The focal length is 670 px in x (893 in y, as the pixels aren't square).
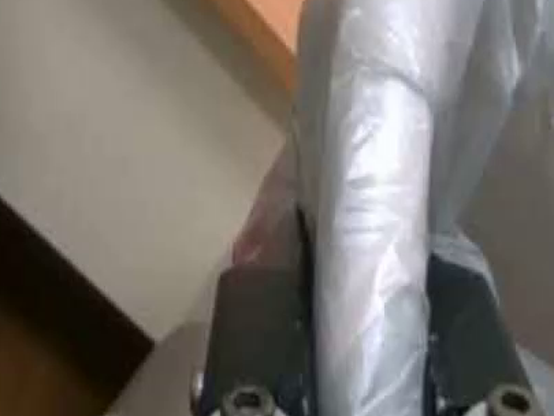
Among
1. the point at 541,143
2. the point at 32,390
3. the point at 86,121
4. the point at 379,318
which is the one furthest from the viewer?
the point at 32,390

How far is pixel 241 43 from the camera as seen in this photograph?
329 mm

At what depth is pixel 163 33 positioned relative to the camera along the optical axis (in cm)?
33.5

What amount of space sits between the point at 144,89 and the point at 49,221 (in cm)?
8.3

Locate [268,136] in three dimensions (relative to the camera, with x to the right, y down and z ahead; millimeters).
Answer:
(-4, -28, 348)

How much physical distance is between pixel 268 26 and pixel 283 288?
20.8 cm

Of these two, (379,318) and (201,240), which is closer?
(379,318)

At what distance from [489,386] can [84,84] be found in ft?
0.94

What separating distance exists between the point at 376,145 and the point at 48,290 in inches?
24.76

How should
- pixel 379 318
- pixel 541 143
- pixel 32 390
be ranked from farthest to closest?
pixel 32 390 → pixel 541 143 → pixel 379 318

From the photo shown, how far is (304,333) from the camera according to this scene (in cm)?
11.2

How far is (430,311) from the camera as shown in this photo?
11.7cm

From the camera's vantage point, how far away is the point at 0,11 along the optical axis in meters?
0.34

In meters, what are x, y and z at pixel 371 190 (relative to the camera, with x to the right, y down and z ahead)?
(0.016, -0.002, 0.111)

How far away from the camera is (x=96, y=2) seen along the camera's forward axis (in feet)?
1.09

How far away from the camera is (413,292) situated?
10.9 cm

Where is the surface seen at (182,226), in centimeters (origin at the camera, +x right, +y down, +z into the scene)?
(-5.2, 0.8, 36.9)

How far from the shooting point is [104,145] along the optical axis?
1.170 ft

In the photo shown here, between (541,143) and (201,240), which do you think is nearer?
(541,143)

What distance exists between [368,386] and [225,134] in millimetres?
254

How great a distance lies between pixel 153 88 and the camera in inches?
13.57

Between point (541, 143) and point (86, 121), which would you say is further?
point (86, 121)

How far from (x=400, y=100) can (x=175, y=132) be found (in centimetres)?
24.8
